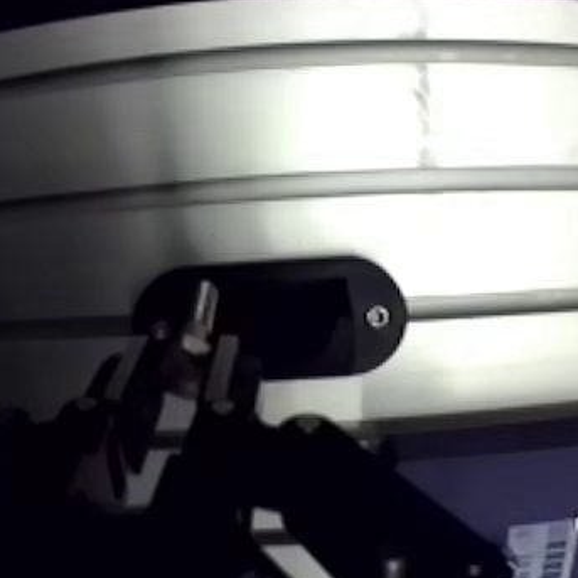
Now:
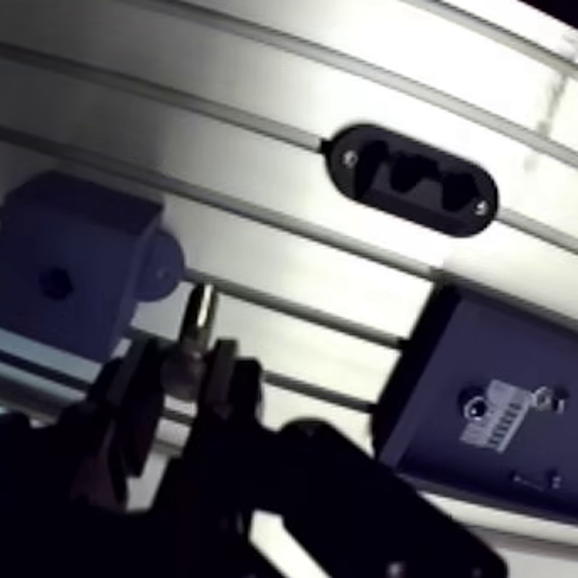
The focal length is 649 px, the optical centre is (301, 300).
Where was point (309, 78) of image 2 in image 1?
[72, 243]
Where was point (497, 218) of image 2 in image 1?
[414, 315]
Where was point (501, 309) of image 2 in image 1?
[470, 446]
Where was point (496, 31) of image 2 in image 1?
[292, 54]
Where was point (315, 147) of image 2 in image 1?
[128, 329]
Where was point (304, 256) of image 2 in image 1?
hidden
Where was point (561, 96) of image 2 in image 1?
[429, 97]
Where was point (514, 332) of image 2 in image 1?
[513, 457]
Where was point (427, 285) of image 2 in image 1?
hidden
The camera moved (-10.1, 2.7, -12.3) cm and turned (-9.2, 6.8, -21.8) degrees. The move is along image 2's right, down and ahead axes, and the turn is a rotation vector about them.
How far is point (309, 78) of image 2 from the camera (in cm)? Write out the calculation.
Match in image 1: (72, 243)
Lens distortion: too large to triangulate
Depth by eye ≈ 34.8 cm
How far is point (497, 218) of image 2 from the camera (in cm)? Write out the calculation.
Match in image 1: (414, 315)
Lens distortion: too large to triangulate
Depth by eye ≈ 38.3 cm
